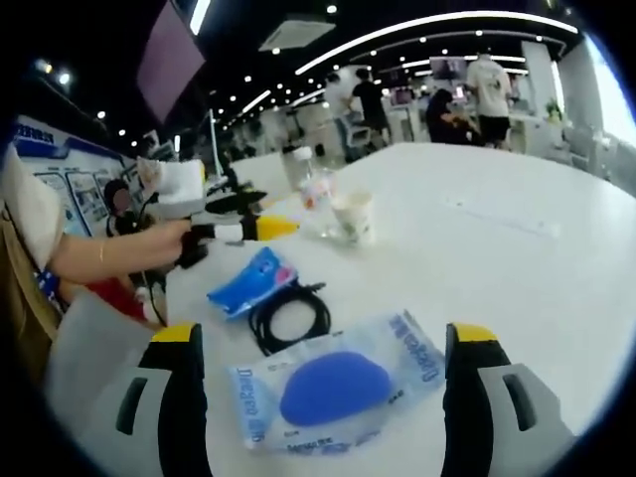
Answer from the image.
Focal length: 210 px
**Hey, the place where the blue pouch seen at column 268, row 273 is: how would the paper cup seen at column 352, row 208 have to move to get there, in the camera's left/right, up/down and forward/back?
(A) 130 millimetres to the right, 102 millimetres up, 3 millimetres forward
(B) 130 millimetres to the left, 102 millimetres up, 3 millimetres forward
(C) 130 millimetres to the left, 102 millimetres down, 3 millimetres forward
(D) 130 millimetres to the right, 102 millimetres down, 3 millimetres forward**
C

**Estimate the width of the paper cup: is it below 81 millimetres?
(A) No
(B) Yes**
B

